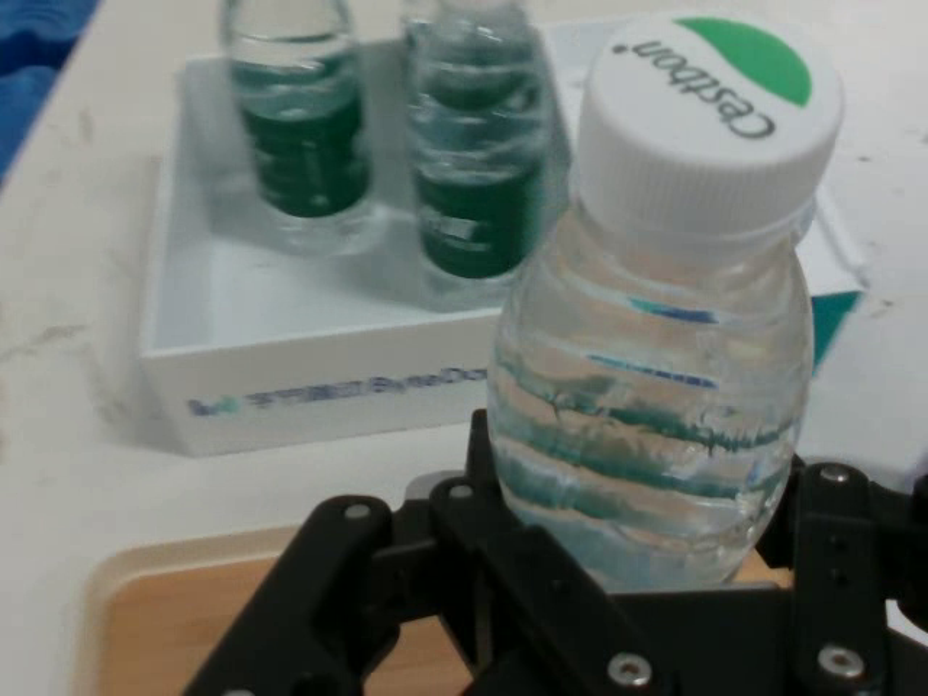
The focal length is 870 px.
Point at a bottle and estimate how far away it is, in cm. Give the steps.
Pixel: (292, 50)
Endpoints: (247, 130), (362, 117)
Size in the image = √((362 − 247)² + (130 − 117)²) = 116 px
True size ≈ 5.4 cm
Distance = focal length × true size / size in the image = 870 × 5.4 / 116 = 40.5 cm
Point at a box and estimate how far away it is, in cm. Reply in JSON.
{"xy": [271, 348], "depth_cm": 35.2}
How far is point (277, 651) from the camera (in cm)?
10.8
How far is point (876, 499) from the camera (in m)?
0.15
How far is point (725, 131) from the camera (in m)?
0.11
